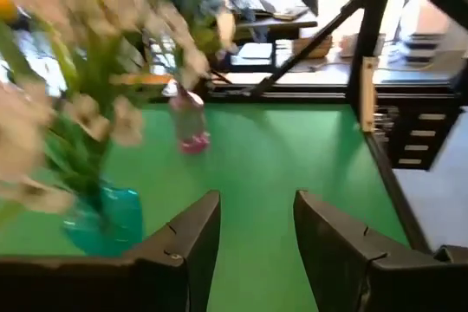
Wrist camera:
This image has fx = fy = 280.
Vertical fingertip aim correction toward the teal vase (wrist cam) - Down.
gripper advance to level with the teal vase - 17.3 cm.
the teal vase L/R of the jaws - Left.
